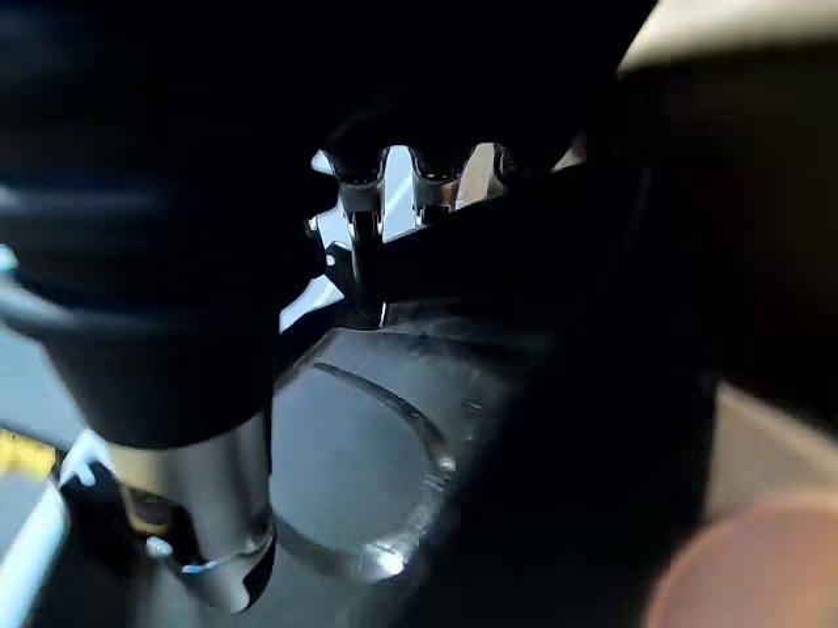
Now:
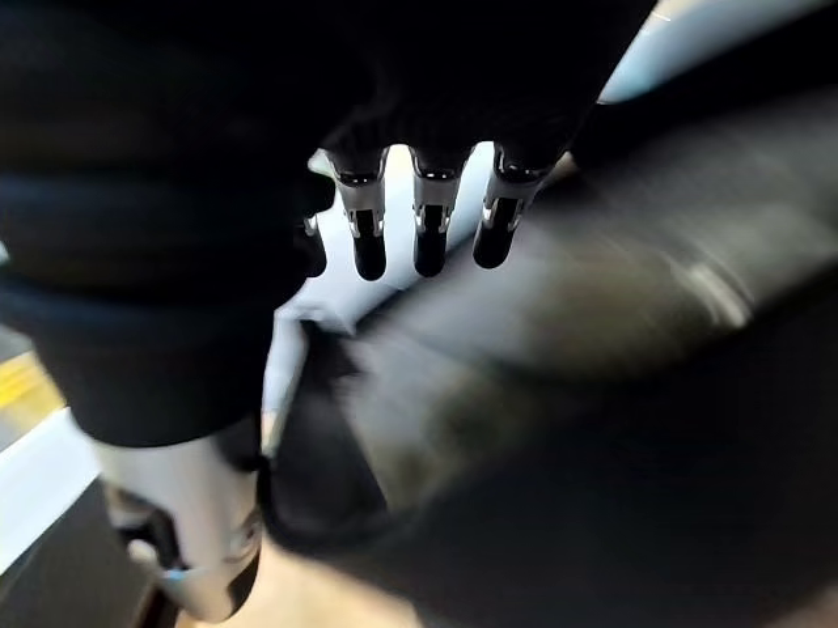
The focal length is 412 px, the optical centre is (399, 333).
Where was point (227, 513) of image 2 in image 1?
on the gripper
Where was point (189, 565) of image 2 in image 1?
on the gripper
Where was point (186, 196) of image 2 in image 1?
on the gripper
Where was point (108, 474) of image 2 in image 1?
on the gripper
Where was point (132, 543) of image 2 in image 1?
on the gripper
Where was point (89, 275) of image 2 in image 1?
on the gripper
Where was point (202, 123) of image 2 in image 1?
on the gripper
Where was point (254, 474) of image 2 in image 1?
on the gripper
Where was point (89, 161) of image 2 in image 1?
on the gripper
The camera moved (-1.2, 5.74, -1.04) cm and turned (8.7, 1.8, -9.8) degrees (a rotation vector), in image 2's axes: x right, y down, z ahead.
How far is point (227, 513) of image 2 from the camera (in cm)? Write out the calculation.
Same point in image 1: it moves with the camera, so can't triangulate
Depth by eye ≈ 8.1 cm
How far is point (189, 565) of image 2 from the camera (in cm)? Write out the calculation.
Same point in image 1: it moves with the camera, so can't triangulate
Depth by eye ≈ 8.2 cm
